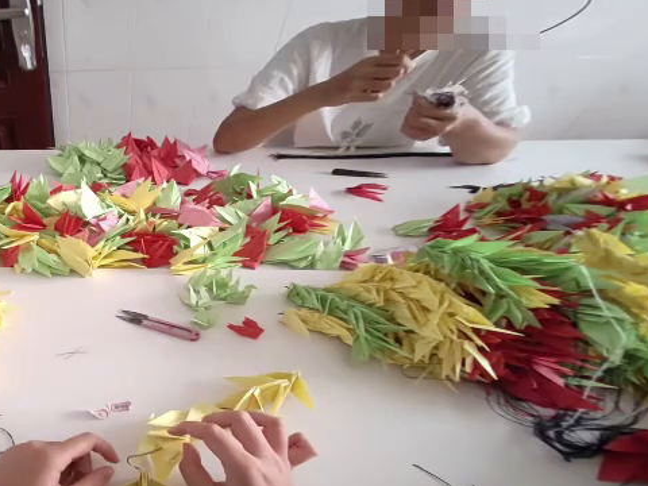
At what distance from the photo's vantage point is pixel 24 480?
0.22 metres

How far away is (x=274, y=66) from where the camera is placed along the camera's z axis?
105.4 cm

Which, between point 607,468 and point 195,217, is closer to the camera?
point 607,468

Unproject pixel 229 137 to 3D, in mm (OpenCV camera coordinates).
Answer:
(-196, -317, 1075)

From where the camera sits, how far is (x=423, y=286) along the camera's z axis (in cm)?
53.3

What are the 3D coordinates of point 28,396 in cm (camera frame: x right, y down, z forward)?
(-25.5, 19.2, 33.1)

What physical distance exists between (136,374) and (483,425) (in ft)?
1.07

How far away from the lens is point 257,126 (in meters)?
1.04

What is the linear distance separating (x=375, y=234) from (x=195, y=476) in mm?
618

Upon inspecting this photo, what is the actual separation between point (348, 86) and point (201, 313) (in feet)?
1.81

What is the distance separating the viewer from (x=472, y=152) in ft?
3.69

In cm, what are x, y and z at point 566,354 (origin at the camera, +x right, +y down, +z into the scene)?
(20.5, 14.6, 55.2)

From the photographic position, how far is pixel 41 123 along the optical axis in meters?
1.62

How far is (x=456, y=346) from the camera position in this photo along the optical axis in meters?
0.51

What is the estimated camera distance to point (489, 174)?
1.17 metres

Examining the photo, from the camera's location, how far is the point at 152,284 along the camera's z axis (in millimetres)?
552

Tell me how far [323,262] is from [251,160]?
519 millimetres

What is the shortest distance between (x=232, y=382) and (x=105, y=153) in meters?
0.70

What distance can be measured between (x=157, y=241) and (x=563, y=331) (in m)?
0.43
